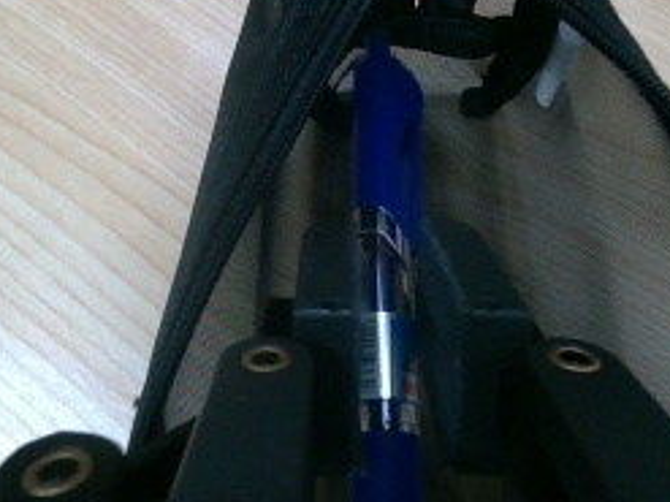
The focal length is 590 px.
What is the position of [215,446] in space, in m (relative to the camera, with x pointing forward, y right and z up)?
(0.058, -0.012, -0.019)

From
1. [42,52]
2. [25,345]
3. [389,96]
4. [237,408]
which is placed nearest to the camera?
[237,408]

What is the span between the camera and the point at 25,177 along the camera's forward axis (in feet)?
0.556

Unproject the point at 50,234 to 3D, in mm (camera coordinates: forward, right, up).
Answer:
(163, -80, 5)

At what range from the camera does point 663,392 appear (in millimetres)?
131

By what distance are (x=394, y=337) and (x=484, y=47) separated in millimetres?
68

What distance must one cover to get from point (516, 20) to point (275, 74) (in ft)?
0.195

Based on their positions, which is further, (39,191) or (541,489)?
(39,191)

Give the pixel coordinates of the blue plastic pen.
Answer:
(391, 272)

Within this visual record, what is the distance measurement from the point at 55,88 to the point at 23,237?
49mm

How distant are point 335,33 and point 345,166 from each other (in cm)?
8.7

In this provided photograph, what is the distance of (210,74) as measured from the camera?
0.178 m

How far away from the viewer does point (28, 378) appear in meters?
0.151

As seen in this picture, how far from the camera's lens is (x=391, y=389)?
96 millimetres

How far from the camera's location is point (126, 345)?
0.500ft

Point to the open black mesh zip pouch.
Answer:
[625, 226]

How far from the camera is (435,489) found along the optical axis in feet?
0.432

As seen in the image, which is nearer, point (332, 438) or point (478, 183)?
point (332, 438)

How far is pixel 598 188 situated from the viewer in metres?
0.161
